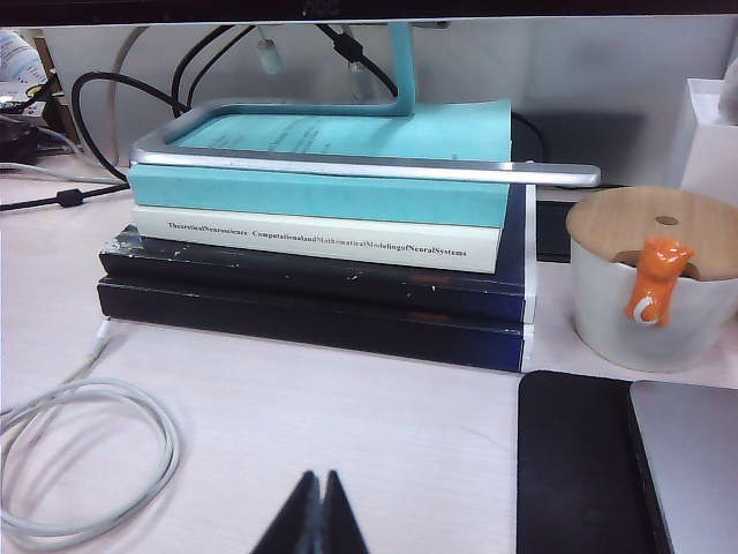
For alignment with the lidded mug, the direction of travel is right.
In the gripper's forward direction, the gap from the tips to the lidded mug measures sixteen centimetres.
